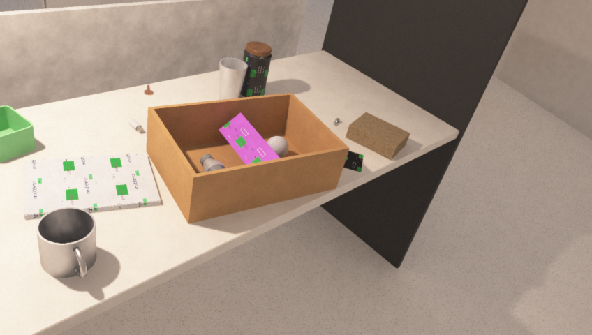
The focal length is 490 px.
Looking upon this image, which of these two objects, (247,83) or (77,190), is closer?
(77,190)

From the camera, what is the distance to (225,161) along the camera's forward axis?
1.185m

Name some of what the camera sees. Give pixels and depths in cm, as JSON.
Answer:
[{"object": "box", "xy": [378, 135], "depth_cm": 136.0}, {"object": "card", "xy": [354, 161], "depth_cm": 130.9}, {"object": "book", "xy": [89, 183], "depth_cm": 101.1}, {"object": "jar", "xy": [256, 68], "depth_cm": 140.6}]

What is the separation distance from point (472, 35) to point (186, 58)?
914mm

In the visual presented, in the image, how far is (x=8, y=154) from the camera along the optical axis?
1029 millimetres

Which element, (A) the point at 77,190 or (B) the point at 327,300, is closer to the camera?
(A) the point at 77,190

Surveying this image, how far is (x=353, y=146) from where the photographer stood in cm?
137.0

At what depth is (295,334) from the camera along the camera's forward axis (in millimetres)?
1607

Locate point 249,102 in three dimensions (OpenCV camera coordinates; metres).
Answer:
(-0.115, -0.160, 1.223)

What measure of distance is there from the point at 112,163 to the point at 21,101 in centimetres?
46.9

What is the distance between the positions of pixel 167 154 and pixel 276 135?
374 millimetres

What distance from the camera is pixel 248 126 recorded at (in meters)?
1.164

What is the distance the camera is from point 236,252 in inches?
72.57

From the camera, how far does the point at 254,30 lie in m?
1.802

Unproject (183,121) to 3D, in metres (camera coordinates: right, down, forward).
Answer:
(-0.262, -0.108, 1.151)

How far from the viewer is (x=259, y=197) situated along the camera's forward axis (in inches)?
41.87

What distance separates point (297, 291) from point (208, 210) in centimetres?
85.1

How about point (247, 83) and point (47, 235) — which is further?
point (247, 83)
